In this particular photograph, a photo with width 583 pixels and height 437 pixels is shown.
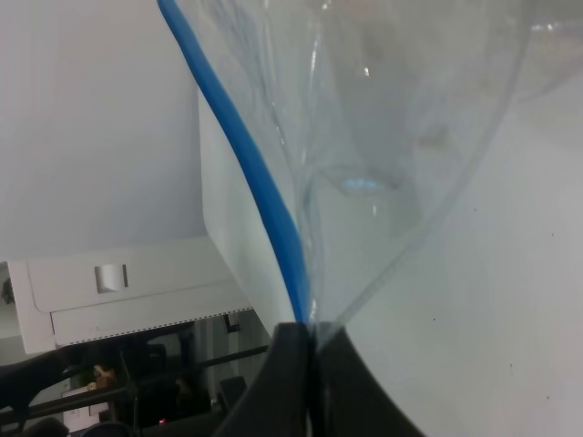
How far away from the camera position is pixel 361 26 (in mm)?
322

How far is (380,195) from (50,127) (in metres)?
0.474

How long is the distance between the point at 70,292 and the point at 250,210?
77.4cm

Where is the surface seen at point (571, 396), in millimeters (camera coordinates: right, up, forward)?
(110, -68, 215)

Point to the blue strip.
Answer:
[247,155]

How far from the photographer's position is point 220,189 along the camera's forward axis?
2.128ft

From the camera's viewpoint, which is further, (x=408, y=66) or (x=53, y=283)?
(x=53, y=283)

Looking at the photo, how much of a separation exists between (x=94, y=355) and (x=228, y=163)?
7.840 ft

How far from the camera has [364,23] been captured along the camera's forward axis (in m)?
0.318

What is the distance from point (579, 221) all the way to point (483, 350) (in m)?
0.084

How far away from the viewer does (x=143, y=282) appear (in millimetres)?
1220

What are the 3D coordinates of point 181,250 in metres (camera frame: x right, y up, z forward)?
(-0.237, -0.064, 1.208)

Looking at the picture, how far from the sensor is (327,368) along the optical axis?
0.313 ft

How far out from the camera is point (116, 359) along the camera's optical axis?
2.749 meters

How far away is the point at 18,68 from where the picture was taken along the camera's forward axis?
0.603 m

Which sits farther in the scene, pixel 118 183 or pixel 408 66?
pixel 118 183

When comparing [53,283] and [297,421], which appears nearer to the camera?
[297,421]

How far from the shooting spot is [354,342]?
37.8 cm
